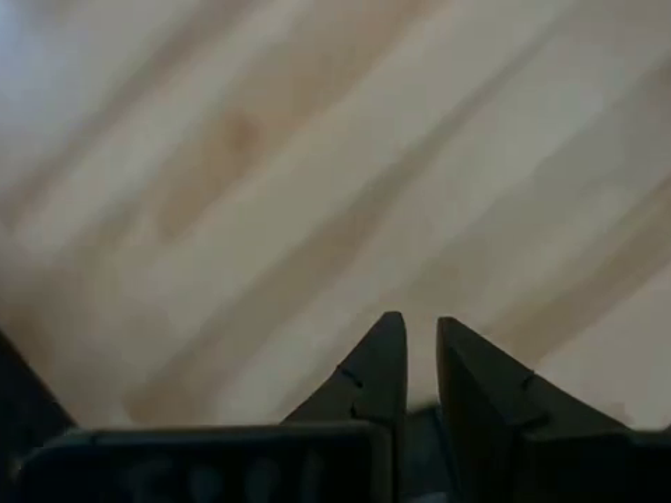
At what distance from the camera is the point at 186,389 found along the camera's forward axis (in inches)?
10.29

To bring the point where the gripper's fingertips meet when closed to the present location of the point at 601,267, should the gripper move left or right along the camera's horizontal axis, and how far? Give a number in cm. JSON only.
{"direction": "right", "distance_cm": 11.0}

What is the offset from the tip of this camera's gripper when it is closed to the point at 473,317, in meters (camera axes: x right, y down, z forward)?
(0.049, 0.014, 0.118)

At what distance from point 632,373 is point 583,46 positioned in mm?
163

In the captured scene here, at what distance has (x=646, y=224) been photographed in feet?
0.672

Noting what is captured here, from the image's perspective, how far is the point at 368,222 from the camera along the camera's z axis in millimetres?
233

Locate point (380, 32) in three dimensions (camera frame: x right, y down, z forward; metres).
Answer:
(0.023, -0.110, 0.225)

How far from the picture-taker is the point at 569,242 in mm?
213

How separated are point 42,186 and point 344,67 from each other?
0.597 ft

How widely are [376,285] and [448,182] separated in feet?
0.210

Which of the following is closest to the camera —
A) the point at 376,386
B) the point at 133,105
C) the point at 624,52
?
the point at 376,386

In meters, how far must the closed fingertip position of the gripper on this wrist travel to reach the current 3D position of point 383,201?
0.132

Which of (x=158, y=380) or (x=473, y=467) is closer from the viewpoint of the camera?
(x=473, y=467)

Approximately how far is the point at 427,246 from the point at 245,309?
0.103 metres

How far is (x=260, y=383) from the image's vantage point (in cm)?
25.2

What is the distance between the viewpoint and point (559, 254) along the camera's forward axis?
0.703 feet

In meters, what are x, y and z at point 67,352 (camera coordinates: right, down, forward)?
(-0.153, 0.058, 0.275)

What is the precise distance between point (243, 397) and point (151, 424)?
58mm

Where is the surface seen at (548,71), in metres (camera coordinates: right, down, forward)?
(0.103, -0.087, 0.210)

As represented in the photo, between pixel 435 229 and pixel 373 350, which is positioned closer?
pixel 373 350

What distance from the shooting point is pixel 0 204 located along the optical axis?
0.277 metres

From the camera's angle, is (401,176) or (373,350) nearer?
(373,350)

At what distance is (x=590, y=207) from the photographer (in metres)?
0.210

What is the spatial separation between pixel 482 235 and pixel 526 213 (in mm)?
24

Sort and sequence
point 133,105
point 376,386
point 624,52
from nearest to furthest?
point 376,386 → point 624,52 → point 133,105

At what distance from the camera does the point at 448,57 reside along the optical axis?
0.219 meters

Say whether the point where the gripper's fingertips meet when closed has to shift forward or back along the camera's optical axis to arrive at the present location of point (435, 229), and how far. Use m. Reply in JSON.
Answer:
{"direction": "forward", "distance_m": 0.119}
